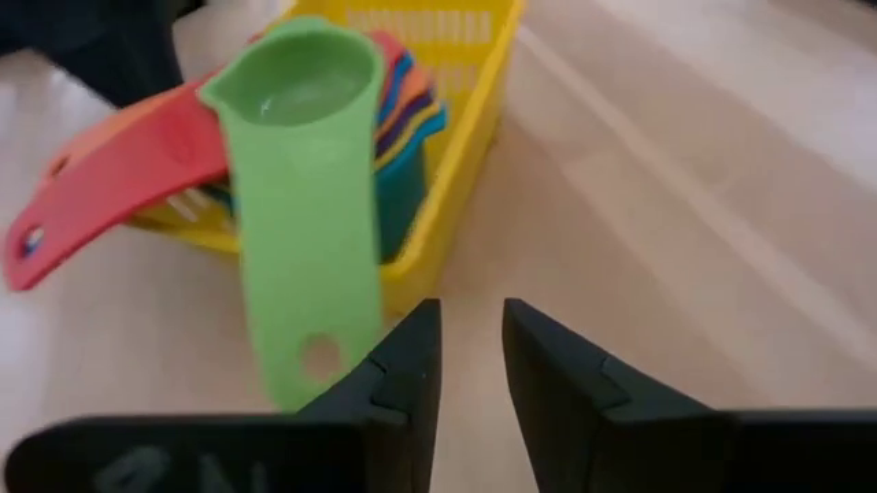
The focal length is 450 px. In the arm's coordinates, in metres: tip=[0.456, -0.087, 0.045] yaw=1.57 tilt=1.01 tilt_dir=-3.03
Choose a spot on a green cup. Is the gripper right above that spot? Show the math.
Green cup: at (309, 178)
Going straight down, the gripper lands at: (496, 391)
Offset right in the picture ≈ -0.038 m
Offset up in the picture ≈ 0.029 m
Picture right, in the arm's axes = (cos(yaw), sin(yaw)) = (cos(1.57), sin(1.57)) = (0.001, 1.000)
Picture up, in the arm's axes = (-sin(yaw), cos(yaw)) = (-1.000, 0.001)
Move = offset right * picture right + offset up * picture up = -0.038 * (0.001, 1.000) + 0.029 * (-1.000, 0.001) = (-0.029, -0.038) m
New position = tip + move = (0.456, -0.087) + (-0.029, -0.038) = (0.427, -0.125) m
Length of the move = sqrt((-0.029)^2 + (-0.038)^2) = 0.048 m
Lined up (within 0.02 m)? 0.048 >= 0.02, so no
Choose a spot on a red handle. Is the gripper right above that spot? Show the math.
Red handle: at (111, 178)
Going straight down, the gripper lands at: (496, 391)
Offset right in the picture ≈ -0.098 m
Offset up in the picture ≈ 0.039 m
Picture right, in the arm's axes = (cos(yaw), sin(yaw)) = (cos(1.57), sin(1.57)) = (0.001, 1.000)
Picture up, in the arm's axes = (-sin(yaw), cos(yaw)) = (-1.000, 0.001)
Move = offset right * picture right + offset up * picture up = -0.098 * (0.001, 1.000) + 0.039 * (-1.000, 0.001) = (-0.039, -0.098) m
New position = tip + move = (0.456, -0.087) + (-0.039, -0.098) = (0.417, -0.185) m
Length of the move = sqrt((-0.039)^2 + (-0.098)^2) = 0.105 m
Lined up (within 0.02 m)? 0.105 >= 0.02, so no
